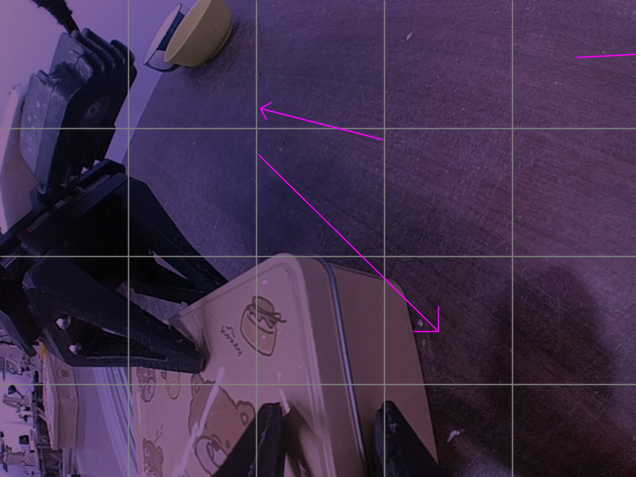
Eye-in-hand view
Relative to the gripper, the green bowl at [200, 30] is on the left.
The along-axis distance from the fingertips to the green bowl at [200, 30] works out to 32.7cm.
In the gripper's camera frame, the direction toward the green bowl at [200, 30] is up.
